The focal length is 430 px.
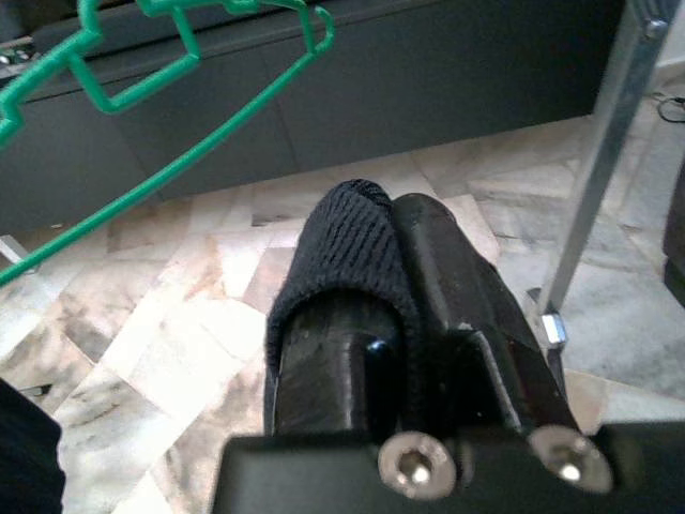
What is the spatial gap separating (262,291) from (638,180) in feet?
3.396

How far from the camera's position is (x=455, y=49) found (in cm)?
89.7

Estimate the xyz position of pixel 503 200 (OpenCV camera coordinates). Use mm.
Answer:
(448, -150, 1181)

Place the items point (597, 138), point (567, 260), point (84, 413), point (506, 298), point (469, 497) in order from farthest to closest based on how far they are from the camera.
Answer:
1. point (84, 413)
2. point (567, 260)
3. point (597, 138)
4. point (506, 298)
5. point (469, 497)

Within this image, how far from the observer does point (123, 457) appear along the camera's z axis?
895mm

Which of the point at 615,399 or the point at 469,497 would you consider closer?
the point at 469,497

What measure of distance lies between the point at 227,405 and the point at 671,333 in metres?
0.907

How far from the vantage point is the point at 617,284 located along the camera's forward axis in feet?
3.046

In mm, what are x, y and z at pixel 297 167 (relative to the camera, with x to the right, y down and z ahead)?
(-112, -224, 1100)

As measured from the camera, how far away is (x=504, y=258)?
103.8 cm

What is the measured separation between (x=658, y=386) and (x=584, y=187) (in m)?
0.611

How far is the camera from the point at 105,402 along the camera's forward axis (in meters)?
1.001

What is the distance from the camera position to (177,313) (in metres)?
1.147

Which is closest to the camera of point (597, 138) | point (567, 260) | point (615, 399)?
point (597, 138)

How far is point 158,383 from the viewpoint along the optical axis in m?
1.001

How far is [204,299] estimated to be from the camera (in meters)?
1.162

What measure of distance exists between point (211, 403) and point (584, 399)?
746mm

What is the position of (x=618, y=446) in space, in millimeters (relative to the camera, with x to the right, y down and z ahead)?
(35, 24, 54)

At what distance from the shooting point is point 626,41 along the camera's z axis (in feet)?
0.944

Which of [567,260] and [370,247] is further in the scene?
[567,260]

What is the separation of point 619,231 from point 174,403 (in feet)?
3.633

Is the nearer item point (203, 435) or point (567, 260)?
point (567, 260)

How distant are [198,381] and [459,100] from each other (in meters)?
0.879
